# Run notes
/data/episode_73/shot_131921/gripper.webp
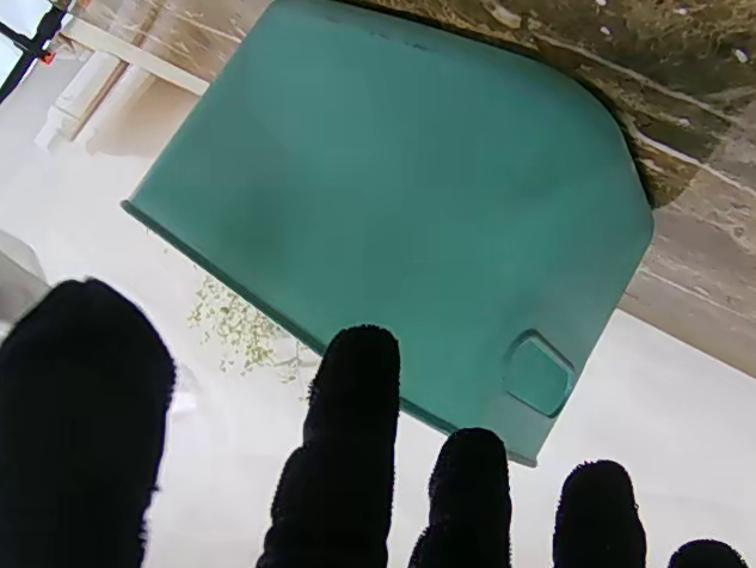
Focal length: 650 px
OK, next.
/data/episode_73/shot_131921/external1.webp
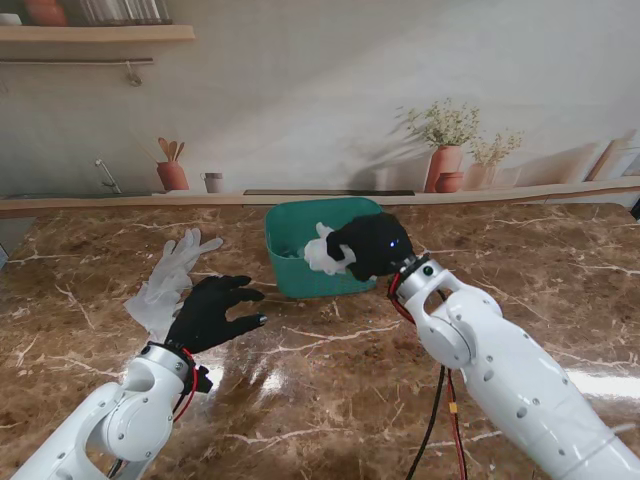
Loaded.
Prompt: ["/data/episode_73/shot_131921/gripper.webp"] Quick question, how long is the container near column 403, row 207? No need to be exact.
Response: Roughly 9 inches.

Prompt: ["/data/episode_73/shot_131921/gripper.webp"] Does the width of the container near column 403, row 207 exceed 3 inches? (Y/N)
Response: Y.

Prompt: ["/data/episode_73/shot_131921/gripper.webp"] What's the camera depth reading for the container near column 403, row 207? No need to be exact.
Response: Roughly 10 inches.

